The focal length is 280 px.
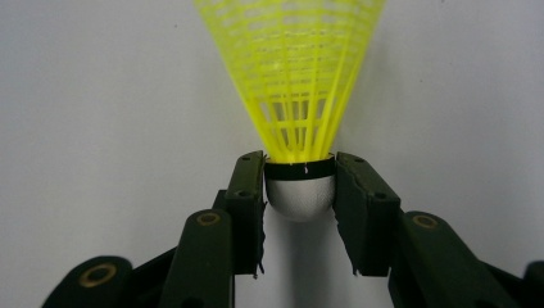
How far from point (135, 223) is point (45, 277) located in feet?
0.155

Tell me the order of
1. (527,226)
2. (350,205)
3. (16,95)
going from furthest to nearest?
1. (16,95)
2. (527,226)
3. (350,205)

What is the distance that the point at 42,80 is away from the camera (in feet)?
0.451

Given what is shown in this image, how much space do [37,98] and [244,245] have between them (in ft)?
0.447

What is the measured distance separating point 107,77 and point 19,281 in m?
0.100

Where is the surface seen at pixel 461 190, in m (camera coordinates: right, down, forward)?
(0.079, 0.015, 0.115)

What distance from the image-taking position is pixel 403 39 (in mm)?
126

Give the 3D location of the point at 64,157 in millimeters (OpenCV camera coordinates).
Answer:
(-98, 2, 131)

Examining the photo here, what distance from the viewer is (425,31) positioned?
0.413 feet

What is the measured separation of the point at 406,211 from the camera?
0.116 meters

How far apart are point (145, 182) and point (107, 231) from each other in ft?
0.091

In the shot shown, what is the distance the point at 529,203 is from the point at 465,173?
27 mm

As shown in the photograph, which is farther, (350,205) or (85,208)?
(85,208)

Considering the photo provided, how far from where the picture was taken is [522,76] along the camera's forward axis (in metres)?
0.120

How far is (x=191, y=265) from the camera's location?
53 millimetres

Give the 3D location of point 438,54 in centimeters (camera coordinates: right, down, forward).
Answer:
(7.5, -4.4, 12.4)

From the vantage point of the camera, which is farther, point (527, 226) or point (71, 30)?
point (71, 30)

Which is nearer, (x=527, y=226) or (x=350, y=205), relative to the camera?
(x=350, y=205)

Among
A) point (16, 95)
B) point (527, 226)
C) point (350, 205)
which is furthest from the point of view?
point (16, 95)

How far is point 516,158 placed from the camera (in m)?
0.116

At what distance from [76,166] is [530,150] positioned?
200 mm

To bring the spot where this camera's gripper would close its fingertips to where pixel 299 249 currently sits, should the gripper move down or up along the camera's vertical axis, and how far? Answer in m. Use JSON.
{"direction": "down", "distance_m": 0.034}

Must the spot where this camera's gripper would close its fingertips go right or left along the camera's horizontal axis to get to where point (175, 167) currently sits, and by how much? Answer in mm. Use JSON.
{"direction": "left", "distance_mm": 52}

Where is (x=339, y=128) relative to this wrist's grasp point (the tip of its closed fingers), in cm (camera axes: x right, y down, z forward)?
(2.1, -1.7, 1.0)

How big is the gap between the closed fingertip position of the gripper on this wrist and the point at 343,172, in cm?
3.1

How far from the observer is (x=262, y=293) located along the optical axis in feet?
0.377

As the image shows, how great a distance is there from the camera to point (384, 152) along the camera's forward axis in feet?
0.392
